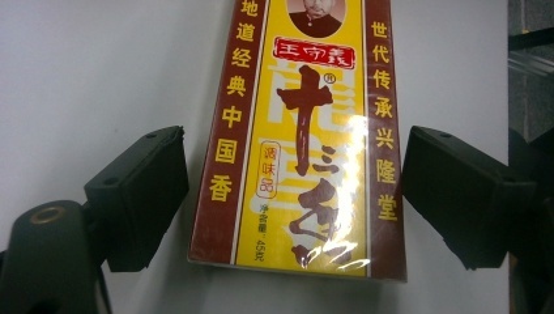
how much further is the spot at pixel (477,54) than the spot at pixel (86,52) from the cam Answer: 2.7 cm
